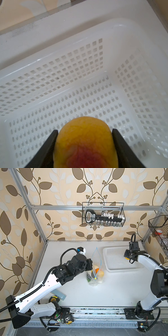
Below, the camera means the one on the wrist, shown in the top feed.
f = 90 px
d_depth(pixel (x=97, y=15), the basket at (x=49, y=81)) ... 8 cm.
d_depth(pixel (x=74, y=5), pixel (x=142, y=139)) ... 9 cm.
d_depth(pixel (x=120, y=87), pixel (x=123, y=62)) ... 3 cm.
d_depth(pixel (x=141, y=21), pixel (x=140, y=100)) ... 7 cm.
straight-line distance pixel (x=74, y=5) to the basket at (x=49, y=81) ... 25 cm.
